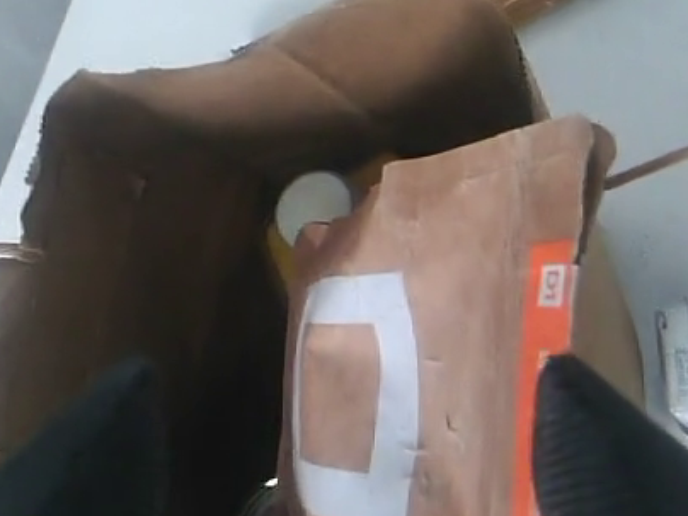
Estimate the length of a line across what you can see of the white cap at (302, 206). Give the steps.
Actual size ≈ 3.6 cm
Opposite edges: (275, 222), (346, 182)
Size in the image = √((346 − 275)² + (222 − 182)²) = 81 px
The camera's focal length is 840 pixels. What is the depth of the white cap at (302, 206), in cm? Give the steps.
Depth = focal length × actual size ÷ size in the image = 840 × 3.6 ÷ 81 = 37.3 cm
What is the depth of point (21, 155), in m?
0.719
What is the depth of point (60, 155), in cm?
30.5
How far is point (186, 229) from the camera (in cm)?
37.8
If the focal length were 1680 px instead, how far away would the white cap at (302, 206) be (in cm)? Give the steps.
Depth = focal length × actual size ÷ size in the image = 1680 × 3.6 ÷ 81 = 74.7 cm
